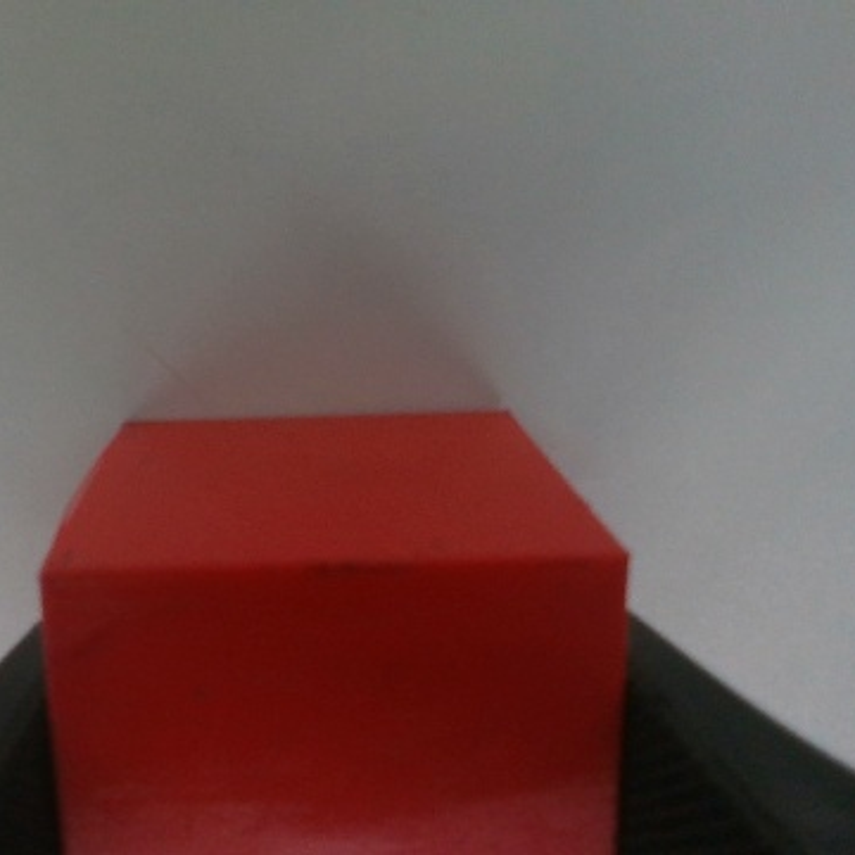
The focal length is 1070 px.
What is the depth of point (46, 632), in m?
0.09
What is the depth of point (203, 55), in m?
0.12
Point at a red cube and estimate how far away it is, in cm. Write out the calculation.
Position in the image: (336, 618)
Opposite edges: (43, 634), (623, 634)
Span in the image = 623 − 43 = 580 px
Physical span ≈ 5.2 cm
Distance = focal length × physical span / span in the image = 1070 × 5.2 / 580 = 9.6 cm
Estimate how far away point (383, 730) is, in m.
0.10
